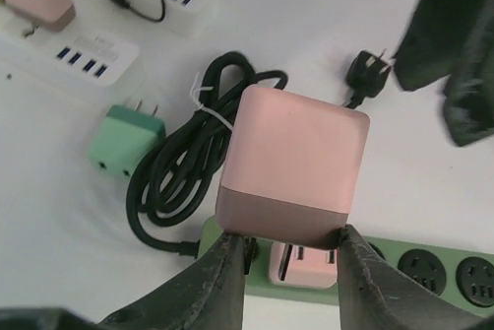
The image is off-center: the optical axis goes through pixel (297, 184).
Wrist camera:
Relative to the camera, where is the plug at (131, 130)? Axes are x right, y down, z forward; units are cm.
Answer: (-11.9, -3.8, 30.3)
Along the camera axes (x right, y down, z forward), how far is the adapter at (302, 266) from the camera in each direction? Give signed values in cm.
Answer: (0.3, 4.6, 23.4)
